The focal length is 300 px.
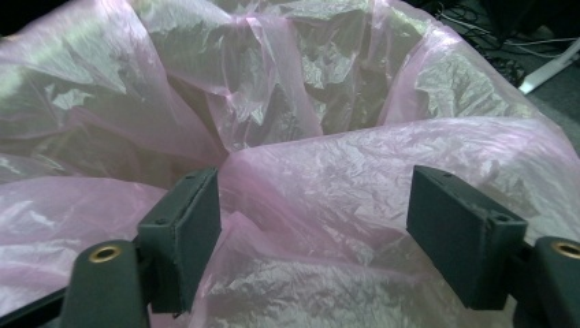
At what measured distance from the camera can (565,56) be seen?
4.584 feet

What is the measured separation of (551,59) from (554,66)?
7.6 centimetres

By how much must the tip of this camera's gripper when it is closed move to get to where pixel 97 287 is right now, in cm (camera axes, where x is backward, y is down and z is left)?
(6.1, 1.5, 4.2)

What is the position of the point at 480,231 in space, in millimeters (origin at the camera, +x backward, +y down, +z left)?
(-67, 15, -43)

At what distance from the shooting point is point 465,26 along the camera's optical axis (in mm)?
1576

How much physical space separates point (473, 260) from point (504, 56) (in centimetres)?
179.7

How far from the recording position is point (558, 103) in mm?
1341

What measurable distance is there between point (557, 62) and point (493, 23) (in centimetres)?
34.5

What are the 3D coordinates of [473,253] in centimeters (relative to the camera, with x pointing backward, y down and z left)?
(-6.9, 2.1, -4.3)

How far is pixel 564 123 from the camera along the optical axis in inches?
50.39

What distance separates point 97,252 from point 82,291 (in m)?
0.012

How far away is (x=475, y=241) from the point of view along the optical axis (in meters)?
0.069

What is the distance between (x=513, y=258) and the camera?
0.064m

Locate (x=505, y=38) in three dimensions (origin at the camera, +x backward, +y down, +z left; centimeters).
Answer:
(-136.0, -57.7, -99.6)

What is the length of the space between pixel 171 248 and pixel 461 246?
69mm

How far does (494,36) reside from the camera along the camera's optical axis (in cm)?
146.6

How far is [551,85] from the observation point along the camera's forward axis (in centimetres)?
140.4

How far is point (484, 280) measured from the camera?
0.068 metres
